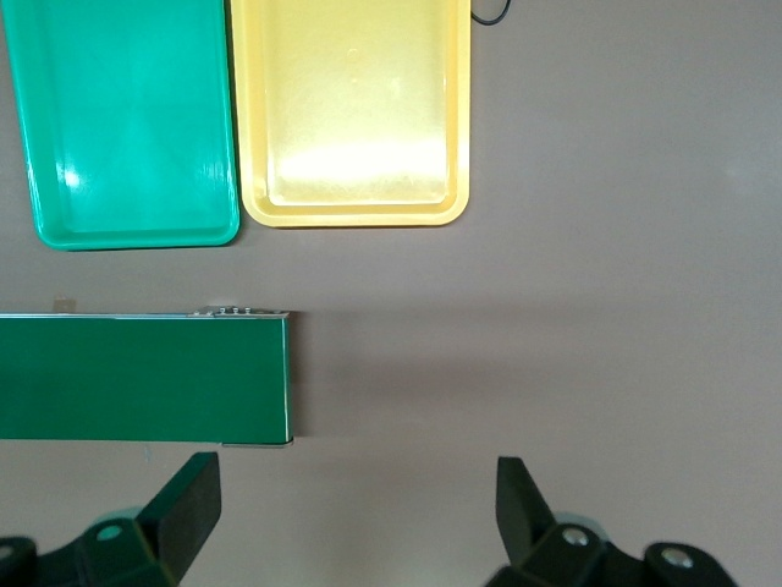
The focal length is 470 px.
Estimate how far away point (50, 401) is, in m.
0.550
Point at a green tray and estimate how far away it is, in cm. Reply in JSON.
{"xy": [120, 82], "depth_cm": 56.3}
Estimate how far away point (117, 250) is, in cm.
59.5
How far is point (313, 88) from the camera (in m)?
0.556
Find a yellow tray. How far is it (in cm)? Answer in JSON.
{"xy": [354, 86], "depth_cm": 55.4}
